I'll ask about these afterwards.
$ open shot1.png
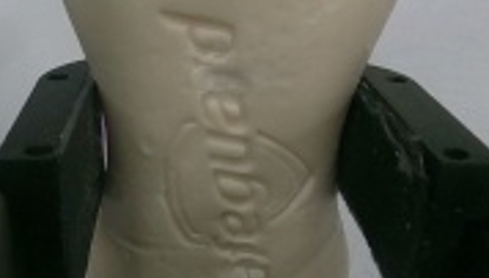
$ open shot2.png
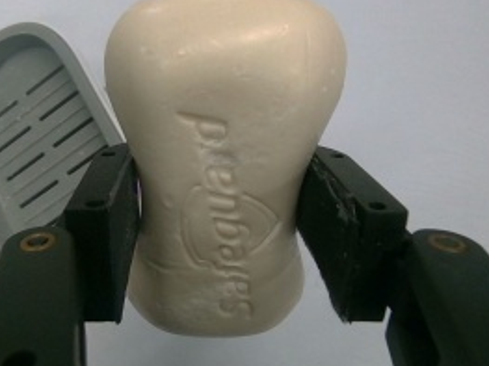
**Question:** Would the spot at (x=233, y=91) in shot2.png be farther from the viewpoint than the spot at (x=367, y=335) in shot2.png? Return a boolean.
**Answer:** False

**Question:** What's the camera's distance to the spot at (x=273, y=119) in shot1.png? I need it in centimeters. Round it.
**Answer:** 9 cm

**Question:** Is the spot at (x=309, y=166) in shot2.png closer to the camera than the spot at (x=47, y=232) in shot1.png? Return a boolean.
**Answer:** False

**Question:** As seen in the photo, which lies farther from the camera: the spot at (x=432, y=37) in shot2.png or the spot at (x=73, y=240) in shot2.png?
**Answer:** The spot at (x=432, y=37) in shot2.png

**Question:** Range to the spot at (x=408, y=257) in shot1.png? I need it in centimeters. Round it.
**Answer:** 8 cm

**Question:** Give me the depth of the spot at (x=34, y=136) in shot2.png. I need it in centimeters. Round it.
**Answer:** 19 cm

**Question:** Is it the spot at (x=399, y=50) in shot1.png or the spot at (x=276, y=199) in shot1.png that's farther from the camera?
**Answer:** The spot at (x=399, y=50) in shot1.png

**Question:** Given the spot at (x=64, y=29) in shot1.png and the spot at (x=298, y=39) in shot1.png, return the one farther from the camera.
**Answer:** The spot at (x=64, y=29) in shot1.png

